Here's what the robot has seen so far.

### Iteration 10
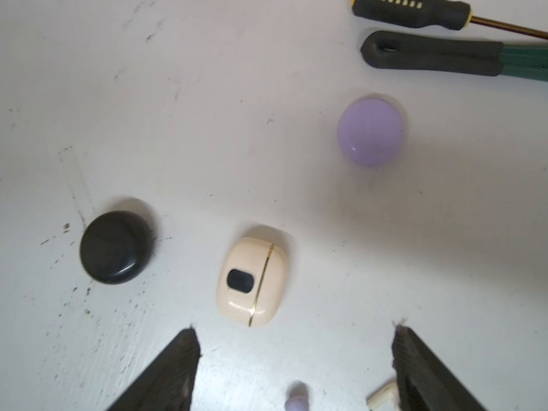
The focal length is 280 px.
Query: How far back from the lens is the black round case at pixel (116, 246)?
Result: About 0.206 meters.

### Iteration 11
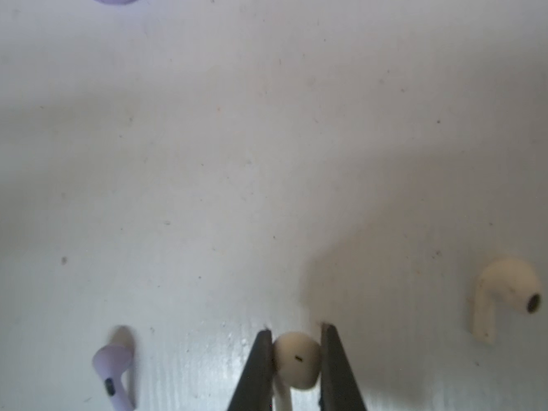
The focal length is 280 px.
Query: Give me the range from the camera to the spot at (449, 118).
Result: The depth is 0.104 meters.
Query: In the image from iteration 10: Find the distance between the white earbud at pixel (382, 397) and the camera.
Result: Approximately 0.195 meters.

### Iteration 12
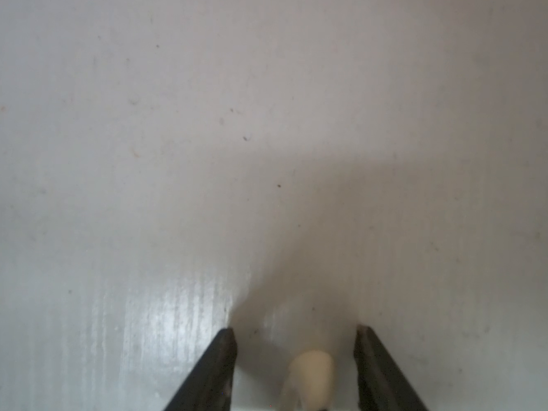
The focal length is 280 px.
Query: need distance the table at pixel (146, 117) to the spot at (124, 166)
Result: The distance is about 0.017 meters.
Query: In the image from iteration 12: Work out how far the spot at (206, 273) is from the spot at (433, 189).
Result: approx 0.082 meters
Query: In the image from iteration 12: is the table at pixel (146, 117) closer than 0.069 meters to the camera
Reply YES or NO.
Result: NO

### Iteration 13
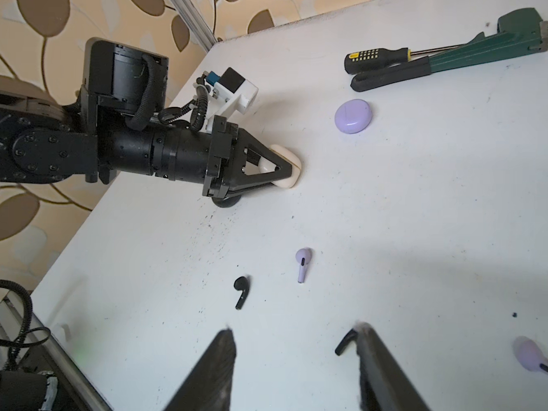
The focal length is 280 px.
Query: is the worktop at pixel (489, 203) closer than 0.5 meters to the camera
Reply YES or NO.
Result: YES
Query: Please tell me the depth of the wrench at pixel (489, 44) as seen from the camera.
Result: Its depth is about 0.299 meters.
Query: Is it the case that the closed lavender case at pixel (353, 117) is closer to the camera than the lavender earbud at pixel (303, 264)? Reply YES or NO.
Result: NO
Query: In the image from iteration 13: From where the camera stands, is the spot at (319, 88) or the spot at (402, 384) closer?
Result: That's the spot at (402, 384).

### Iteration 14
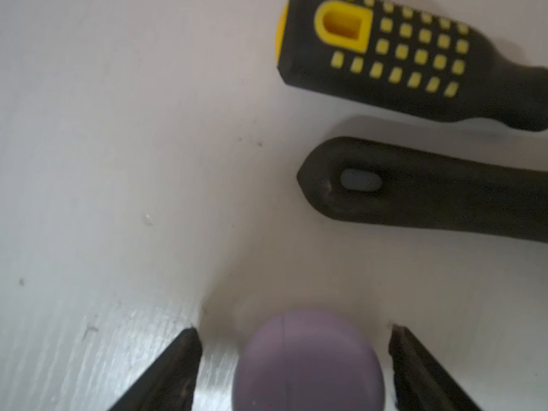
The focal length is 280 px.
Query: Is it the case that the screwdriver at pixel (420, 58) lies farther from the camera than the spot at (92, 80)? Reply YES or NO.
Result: NO

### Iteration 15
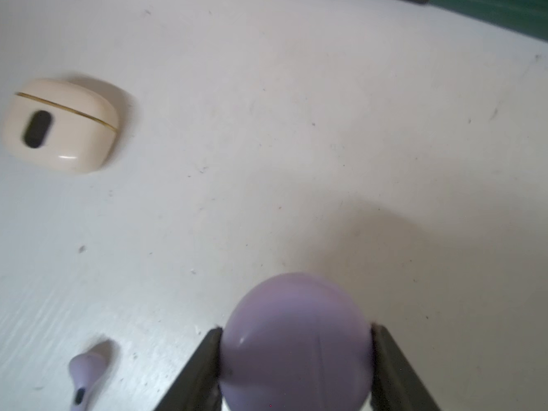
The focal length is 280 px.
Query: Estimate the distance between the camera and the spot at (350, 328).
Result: It's roughly 0.085 meters from the lens.
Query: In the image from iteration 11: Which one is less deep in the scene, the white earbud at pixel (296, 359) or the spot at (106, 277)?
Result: Going with the white earbud at pixel (296, 359).
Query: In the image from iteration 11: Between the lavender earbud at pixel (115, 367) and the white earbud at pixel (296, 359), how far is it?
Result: Roughly 0.087 meters in a straight line.
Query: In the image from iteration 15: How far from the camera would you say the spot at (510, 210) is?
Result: It's about 0.152 meters away.
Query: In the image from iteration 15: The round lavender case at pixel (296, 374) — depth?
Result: 0.083 meters or so.
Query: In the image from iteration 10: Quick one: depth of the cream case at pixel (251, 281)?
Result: 0.191 meters, roughly.
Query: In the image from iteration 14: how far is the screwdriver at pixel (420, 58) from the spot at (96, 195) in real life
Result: Just about 0.111 meters.
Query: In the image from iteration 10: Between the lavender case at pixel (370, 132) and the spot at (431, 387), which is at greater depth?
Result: The lavender case at pixel (370, 132) is deeper.
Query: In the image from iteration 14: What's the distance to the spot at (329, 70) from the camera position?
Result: Roughly 0.072 meters.
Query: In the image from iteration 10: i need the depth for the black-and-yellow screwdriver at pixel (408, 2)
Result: 0.193 meters.
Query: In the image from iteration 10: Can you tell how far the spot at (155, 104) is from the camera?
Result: Estimated at 0.234 meters.
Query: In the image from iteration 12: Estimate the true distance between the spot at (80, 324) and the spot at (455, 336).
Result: About 0.131 meters apart.
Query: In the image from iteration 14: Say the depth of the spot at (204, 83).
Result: Estimated at 0.097 meters.
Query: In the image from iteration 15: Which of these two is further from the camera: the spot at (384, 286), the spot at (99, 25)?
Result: Looks like the spot at (99, 25).
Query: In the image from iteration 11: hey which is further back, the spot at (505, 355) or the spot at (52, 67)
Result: I think the spot at (52, 67).
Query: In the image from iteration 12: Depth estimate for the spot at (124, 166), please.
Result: Around 0.095 meters.
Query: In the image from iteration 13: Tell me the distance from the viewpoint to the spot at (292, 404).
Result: Estimated at 0.247 meters.
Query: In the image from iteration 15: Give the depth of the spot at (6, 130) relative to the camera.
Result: Somewhere near 0.152 meters.
